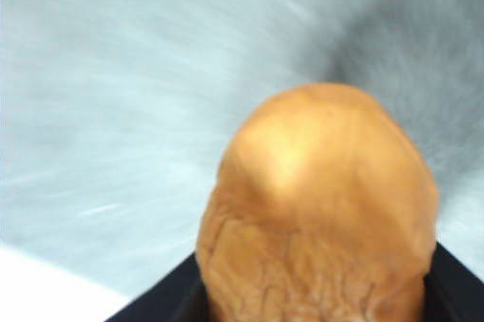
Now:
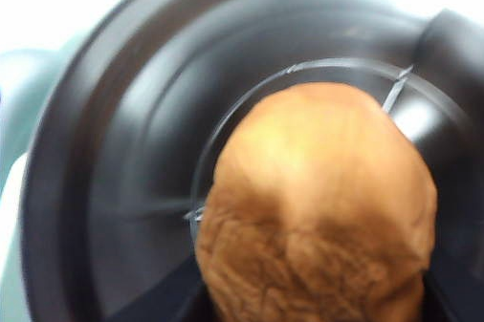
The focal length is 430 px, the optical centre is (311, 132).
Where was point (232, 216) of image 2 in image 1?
moved
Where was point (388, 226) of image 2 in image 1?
moved
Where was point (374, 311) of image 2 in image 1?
moved
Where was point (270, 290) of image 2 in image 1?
moved
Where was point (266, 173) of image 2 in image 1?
moved
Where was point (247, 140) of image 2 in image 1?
moved
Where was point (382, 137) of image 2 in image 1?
moved
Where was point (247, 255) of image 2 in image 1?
moved
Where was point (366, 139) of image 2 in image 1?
moved
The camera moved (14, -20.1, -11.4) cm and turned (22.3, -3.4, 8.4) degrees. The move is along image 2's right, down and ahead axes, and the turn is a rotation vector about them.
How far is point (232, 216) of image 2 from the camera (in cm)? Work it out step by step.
Same point in image 1: it moved, so can't triangulate
Depth ~ 7.8 cm
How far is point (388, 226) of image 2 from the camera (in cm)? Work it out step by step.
Same point in image 1: it moved, so can't triangulate
Depth ~ 7.5 cm
